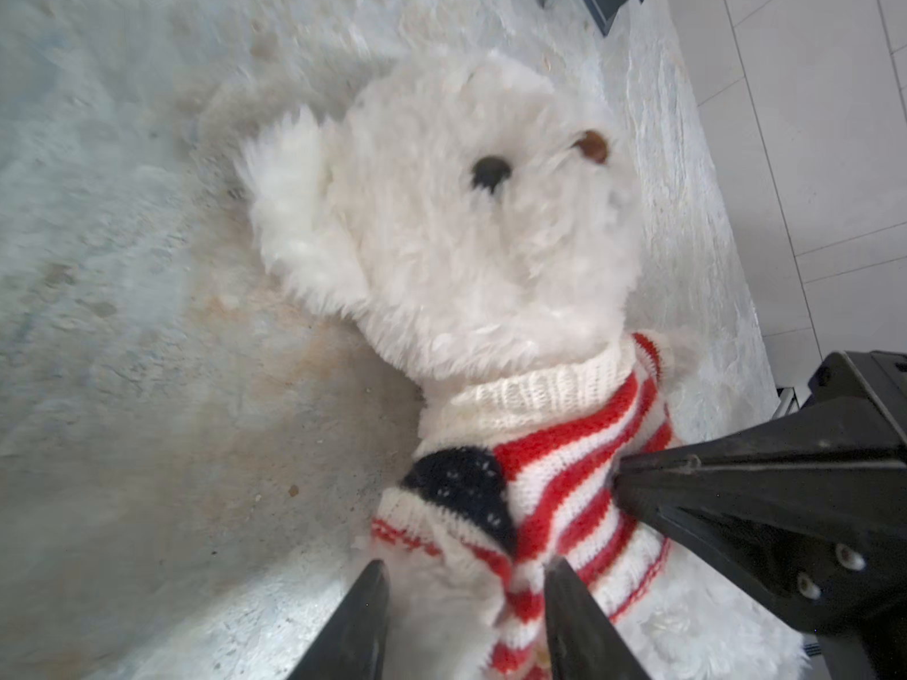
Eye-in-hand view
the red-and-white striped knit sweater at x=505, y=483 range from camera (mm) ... 108
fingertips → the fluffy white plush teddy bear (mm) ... 94
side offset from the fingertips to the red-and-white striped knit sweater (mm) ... 12 to the right
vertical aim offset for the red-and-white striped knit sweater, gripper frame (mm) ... 10 up
